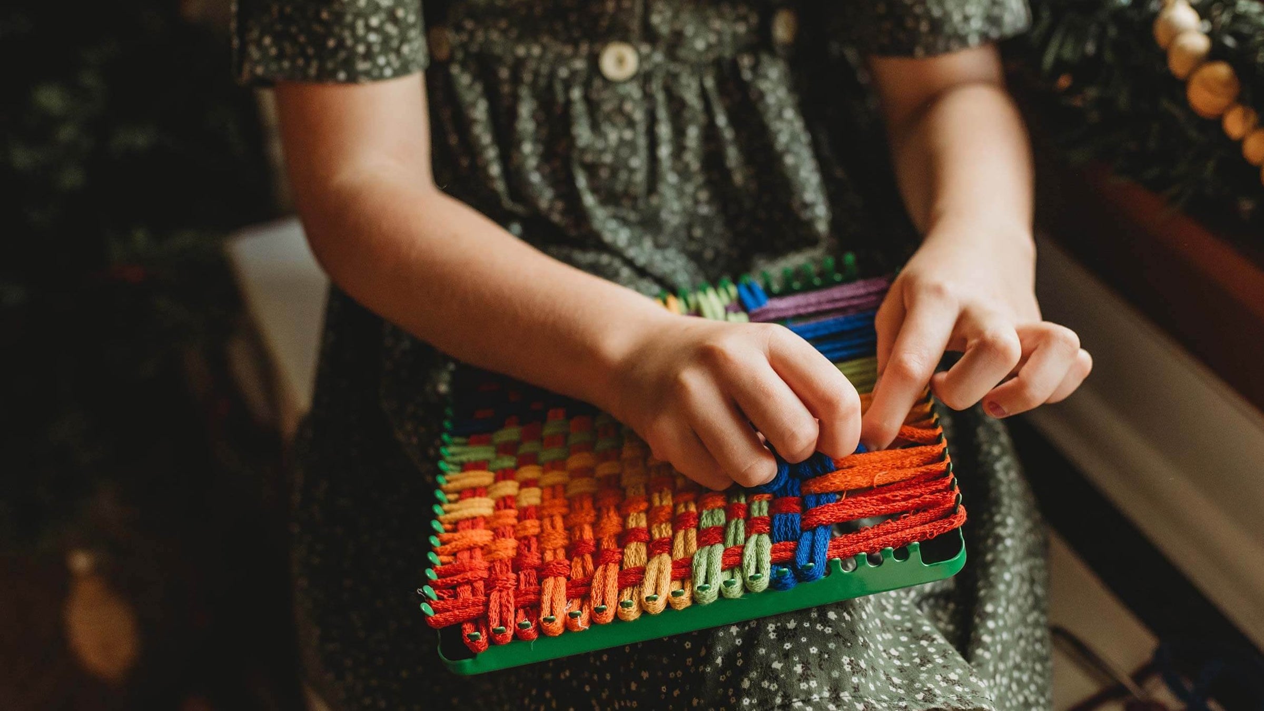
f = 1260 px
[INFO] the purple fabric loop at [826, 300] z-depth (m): 0.494
